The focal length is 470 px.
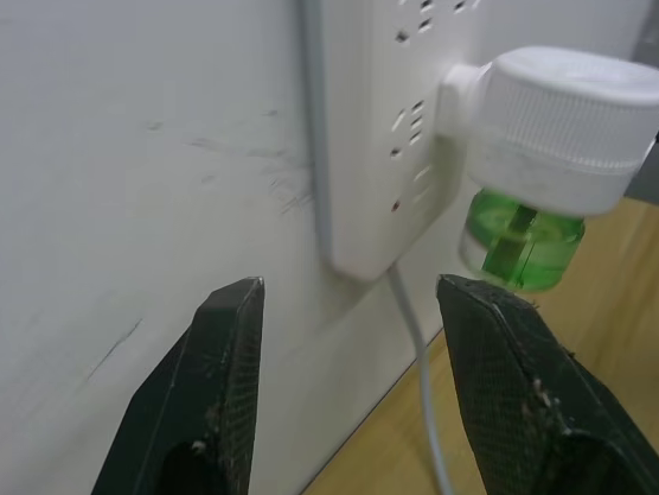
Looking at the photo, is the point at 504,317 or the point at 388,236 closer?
the point at 504,317

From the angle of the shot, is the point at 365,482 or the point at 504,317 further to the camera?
the point at 365,482

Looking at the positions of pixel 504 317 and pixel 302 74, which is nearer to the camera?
pixel 504 317

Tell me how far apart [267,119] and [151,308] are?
0.071 metres

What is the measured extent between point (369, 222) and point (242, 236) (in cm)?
4.9

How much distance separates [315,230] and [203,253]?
56 mm

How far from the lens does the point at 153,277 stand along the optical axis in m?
0.141

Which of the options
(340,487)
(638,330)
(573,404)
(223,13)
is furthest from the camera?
(638,330)

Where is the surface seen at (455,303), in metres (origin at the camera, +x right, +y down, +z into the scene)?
(0.024, 0.011, 0.090)

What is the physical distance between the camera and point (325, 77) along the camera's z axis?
152 mm

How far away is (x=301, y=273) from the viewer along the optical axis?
0.657ft

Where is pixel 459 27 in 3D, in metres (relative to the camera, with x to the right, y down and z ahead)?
(0.047, -0.080, 0.172)

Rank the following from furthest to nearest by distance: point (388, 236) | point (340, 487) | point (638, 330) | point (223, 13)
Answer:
point (638, 330) > point (340, 487) > point (388, 236) > point (223, 13)

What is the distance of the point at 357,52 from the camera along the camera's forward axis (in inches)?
5.65

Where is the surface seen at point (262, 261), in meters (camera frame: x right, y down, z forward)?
(-0.026, 0.005, 0.179)

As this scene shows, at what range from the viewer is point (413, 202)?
0.666ft

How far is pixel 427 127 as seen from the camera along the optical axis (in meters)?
0.183

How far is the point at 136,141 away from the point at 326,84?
0.064 m

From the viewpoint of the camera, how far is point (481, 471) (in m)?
0.080

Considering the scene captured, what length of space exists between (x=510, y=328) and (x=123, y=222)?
10.2cm

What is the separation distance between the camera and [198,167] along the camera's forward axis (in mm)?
140

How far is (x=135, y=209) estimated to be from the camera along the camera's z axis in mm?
129

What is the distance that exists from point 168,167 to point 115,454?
9.1 centimetres
